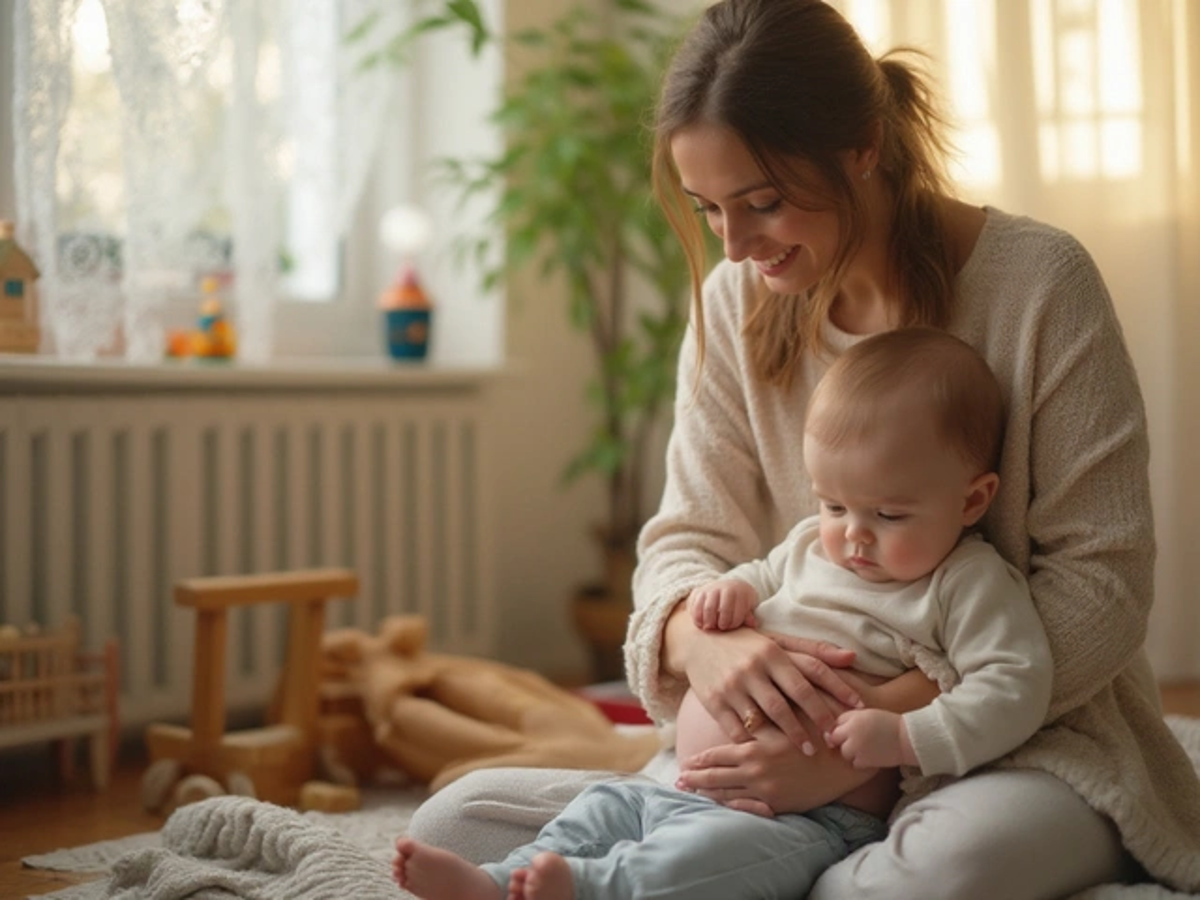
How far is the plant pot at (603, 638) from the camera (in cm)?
298.6
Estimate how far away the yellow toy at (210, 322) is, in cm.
255.5
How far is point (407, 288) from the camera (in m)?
2.795
